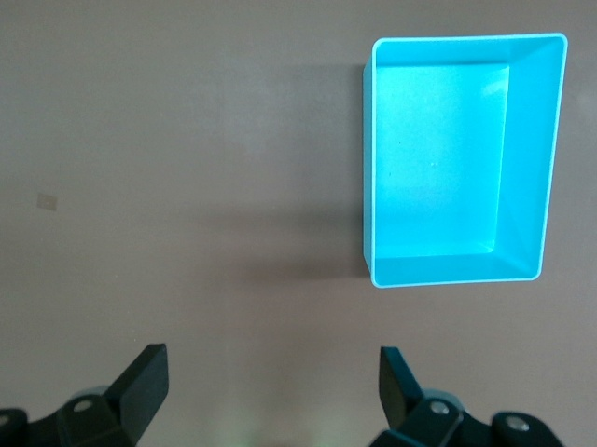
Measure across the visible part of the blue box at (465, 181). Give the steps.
Physical size ≈ 32.2 cm
Edges: (465, 38), (466, 282)
Apparent size = √((466 − 465)² + (282 − 38)²) = 244 px
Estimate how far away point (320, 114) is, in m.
0.55
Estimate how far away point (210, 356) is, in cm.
62.3
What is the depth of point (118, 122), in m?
0.54
